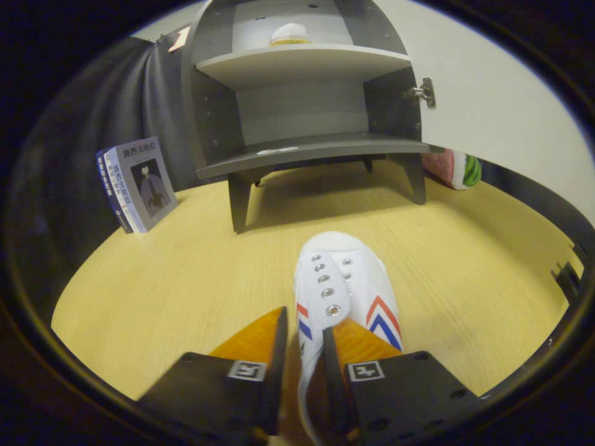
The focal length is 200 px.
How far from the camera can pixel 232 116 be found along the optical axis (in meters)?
0.391

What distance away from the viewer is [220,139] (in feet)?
1.041

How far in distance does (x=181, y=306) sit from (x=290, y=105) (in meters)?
0.554

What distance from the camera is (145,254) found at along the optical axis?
0.323 metres

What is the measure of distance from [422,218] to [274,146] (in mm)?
296

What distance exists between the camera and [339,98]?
44.8 centimetres

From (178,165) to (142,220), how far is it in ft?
1.340

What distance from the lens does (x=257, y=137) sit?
0.500 metres

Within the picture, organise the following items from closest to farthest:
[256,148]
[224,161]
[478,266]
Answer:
[478,266]
[224,161]
[256,148]

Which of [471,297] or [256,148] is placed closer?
[471,297]

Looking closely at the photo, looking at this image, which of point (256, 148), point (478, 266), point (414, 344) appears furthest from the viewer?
point (256, 148)

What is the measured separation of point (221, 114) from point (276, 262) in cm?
32.8

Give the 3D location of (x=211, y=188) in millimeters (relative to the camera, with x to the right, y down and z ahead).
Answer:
(-290, -137, 634)

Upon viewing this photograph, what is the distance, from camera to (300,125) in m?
0.493

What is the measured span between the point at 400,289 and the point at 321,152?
0.719ft

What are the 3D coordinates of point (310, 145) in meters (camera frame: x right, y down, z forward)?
(0.018, -0.140, 0.296)

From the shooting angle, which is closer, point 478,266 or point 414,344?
point 414,344

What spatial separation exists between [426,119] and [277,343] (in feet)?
1.189

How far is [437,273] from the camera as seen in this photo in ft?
0.636

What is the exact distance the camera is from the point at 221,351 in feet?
0.266

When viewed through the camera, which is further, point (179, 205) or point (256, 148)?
point (179, 205)

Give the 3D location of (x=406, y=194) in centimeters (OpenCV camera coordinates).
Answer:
(22.6, -7.0, 37.6)

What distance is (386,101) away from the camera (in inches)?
13.79
